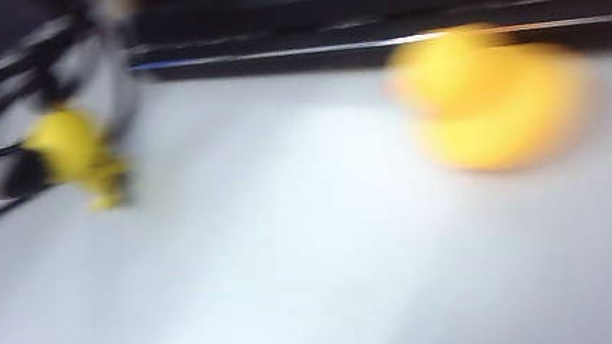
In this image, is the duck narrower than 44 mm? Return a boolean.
false

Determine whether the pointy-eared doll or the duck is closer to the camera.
the duck

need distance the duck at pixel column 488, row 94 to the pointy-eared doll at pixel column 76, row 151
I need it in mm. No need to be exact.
175 mm

